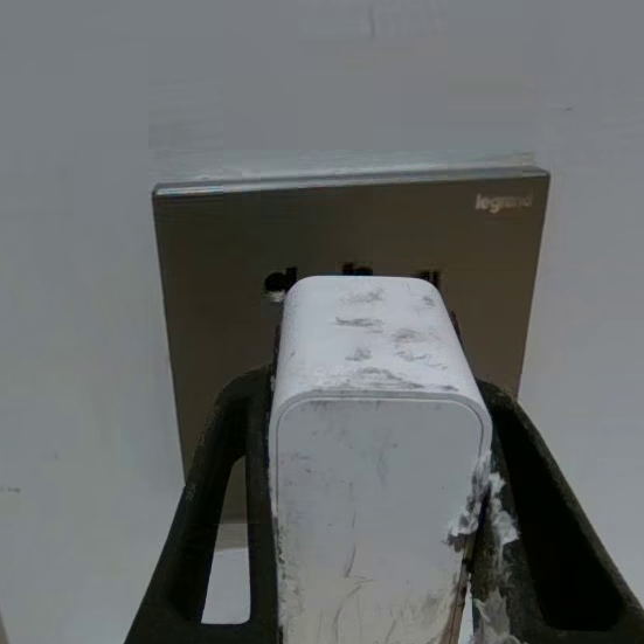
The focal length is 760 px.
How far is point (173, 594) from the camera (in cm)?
8.0
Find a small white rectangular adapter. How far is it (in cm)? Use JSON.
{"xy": [372, 513], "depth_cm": 8.8}
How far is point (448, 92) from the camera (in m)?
0.153
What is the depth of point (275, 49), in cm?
14.6
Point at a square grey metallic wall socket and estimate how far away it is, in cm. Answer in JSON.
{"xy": [217, 304], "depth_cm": 16.2}
